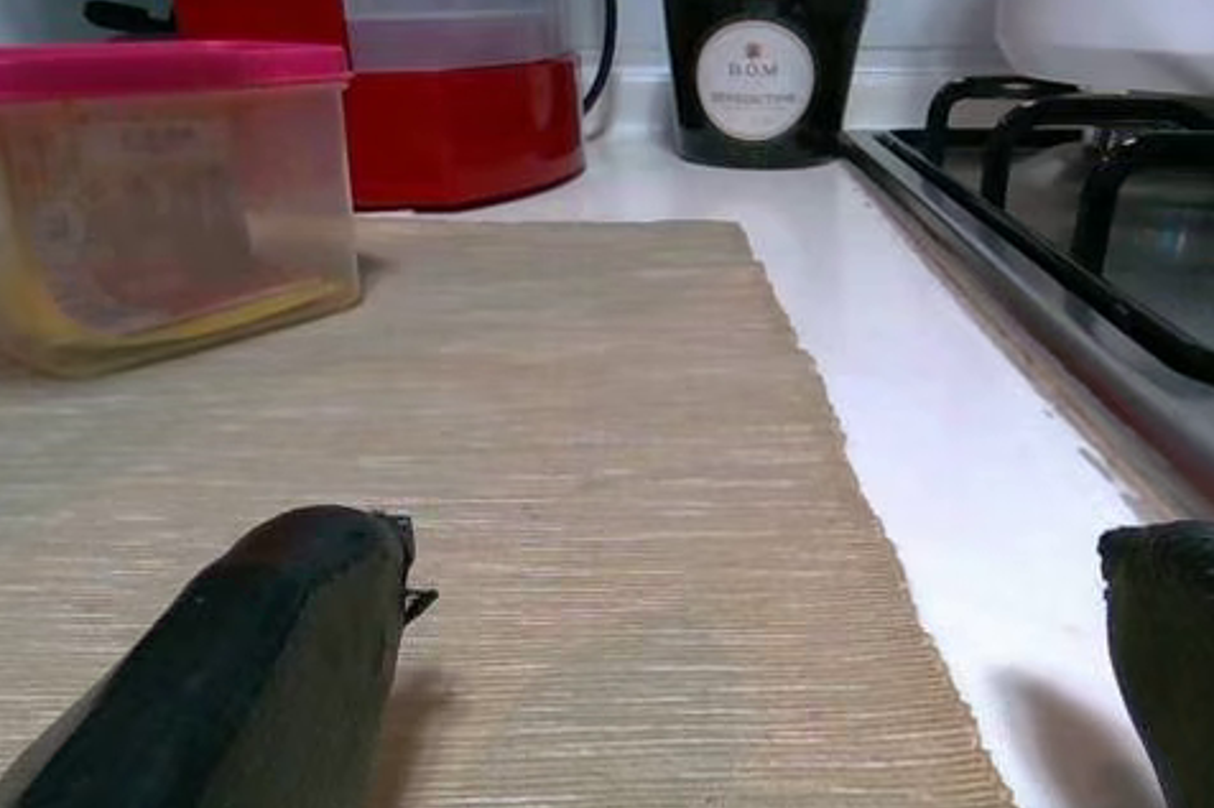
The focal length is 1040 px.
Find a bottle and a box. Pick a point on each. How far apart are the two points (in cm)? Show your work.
Bottle: at (758, 11), depth ≈ 47.4 cm
Box: at (136, 202), depth ≈ 23.0 cm
Offset in the image plane ≈ 21.4 cm
Depth offset = 47.4 − 23.0 = 24.4 cm
Total distance = √(offset in the image plane² + depth offset²) = √(21.4² + 24.4²) = 32.5 cm
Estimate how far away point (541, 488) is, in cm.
17.4
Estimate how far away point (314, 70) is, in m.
0.252
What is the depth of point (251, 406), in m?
0.210
